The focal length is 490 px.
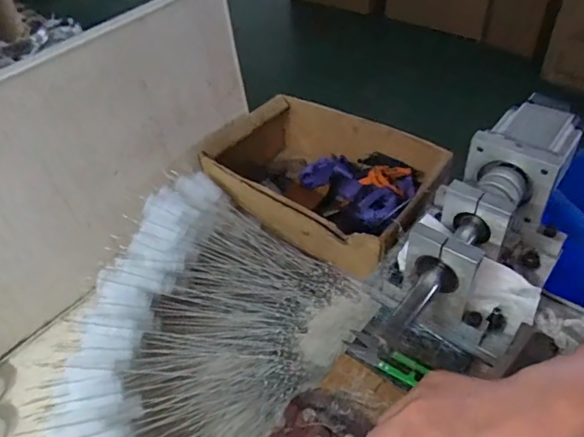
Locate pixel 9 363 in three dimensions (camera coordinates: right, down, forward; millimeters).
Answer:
(-310, 160, 550)

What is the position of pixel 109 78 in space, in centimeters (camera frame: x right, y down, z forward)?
(-19.5, -15.0, 53.7)

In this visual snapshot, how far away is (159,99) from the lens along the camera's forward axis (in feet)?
1.950

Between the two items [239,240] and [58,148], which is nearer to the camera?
[58,148]

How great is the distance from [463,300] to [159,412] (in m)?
0.290

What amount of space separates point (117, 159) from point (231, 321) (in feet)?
0.766

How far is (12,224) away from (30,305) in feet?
0.355

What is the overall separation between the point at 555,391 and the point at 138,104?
501 mm

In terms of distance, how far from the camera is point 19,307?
0.558m

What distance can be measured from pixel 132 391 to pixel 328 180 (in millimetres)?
384

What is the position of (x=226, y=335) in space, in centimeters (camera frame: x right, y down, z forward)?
(-6.9, 12.4, 52.2)

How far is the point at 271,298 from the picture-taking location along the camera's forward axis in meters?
0.559

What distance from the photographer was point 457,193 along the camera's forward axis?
1.449ft

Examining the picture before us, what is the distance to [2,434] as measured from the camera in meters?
0.493

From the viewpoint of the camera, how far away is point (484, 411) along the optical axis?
0.296m

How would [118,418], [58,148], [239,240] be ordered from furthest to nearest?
[239,240] → [58,148] → [118,418]

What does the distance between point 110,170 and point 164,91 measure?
0.113 meters

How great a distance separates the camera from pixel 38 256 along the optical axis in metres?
0.552

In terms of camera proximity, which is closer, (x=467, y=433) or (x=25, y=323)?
(x=467, y=433)

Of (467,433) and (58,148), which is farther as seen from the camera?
(58,148)

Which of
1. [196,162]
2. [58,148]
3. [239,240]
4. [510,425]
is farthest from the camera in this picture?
[196,162]

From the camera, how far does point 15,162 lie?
0.492 m

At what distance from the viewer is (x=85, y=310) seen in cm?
49.2
